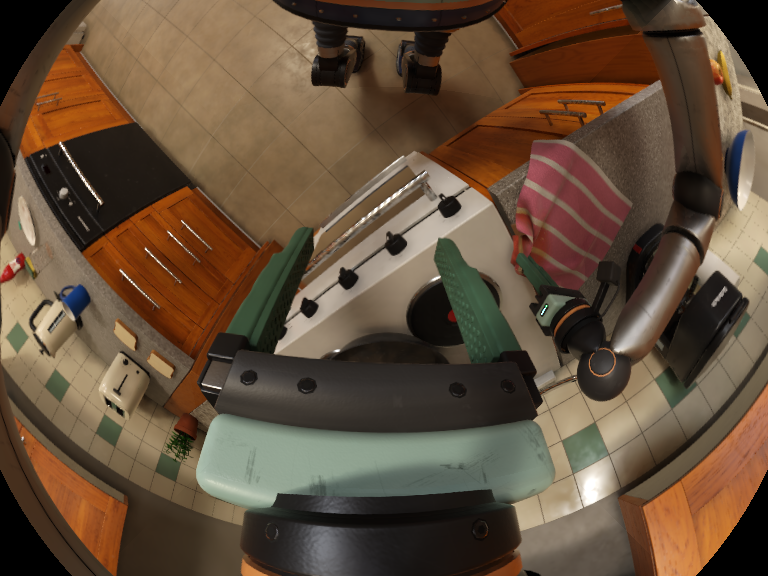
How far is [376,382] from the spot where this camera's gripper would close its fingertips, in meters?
0.119

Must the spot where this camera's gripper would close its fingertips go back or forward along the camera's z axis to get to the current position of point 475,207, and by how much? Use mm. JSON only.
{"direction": "forward", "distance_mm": 209}

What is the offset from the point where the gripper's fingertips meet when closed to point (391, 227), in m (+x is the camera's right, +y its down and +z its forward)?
(0.022, -0.100, 0.372)

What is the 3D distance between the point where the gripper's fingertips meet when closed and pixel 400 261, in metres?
0.259

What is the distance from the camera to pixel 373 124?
3.339ft

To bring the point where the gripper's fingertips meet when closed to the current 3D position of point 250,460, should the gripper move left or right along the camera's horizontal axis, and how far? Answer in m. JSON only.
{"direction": "left", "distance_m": 0.021}

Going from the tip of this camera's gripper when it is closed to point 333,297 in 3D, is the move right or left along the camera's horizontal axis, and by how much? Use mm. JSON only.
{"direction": "left", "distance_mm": 97}

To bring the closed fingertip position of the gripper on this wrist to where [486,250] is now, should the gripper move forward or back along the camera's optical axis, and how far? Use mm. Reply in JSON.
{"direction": "forward", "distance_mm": 236}

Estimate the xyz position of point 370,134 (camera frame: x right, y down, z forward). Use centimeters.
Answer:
(-6.3, -71.6, 104.6)

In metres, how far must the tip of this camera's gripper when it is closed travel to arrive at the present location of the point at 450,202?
0.277

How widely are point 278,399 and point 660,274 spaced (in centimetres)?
34.7

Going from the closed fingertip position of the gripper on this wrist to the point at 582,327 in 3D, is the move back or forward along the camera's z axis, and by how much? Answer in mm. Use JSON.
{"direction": "forward", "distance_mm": 57}

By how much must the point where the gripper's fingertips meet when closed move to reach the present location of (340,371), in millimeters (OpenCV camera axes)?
(-5, 50, -105)

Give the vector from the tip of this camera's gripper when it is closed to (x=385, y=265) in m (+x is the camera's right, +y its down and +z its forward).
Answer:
(0.008, -0.010, 0.284)

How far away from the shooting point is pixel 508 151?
0.524 meters

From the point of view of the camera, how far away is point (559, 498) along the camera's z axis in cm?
38.5

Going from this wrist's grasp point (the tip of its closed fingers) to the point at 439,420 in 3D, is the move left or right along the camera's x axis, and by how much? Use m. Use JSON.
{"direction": "right", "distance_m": 0.018}

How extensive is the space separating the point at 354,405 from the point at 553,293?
0.310 metres

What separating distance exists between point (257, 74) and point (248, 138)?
0.339 meters

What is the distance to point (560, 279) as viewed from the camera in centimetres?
44.1
